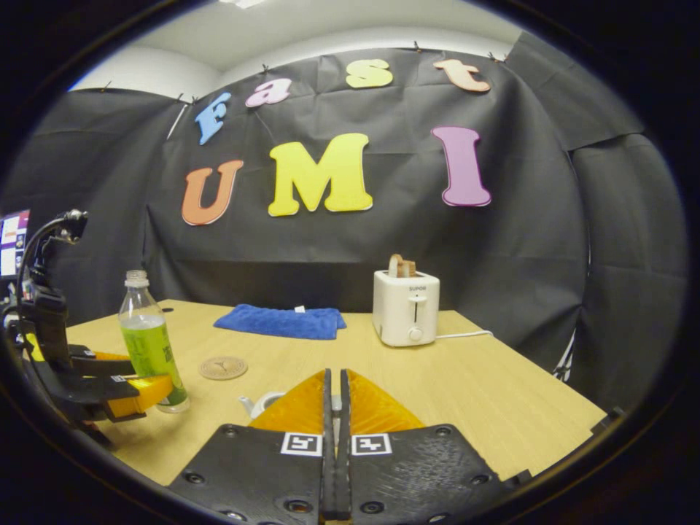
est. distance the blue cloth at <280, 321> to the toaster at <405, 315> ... 13.3 inches
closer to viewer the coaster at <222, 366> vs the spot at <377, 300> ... the coaster at <222, 366>
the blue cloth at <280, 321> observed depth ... 23.3 inches
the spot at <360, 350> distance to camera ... 18.1 inches
